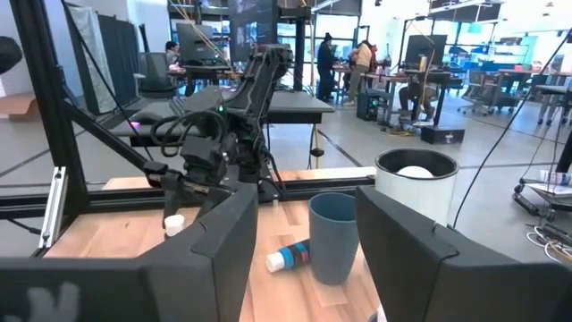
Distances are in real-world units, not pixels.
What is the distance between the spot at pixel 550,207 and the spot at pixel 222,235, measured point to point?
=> ~10.1 feet.
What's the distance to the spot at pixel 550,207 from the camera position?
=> ~7.4 feet.
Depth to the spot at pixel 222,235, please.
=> ~0.2 feet.
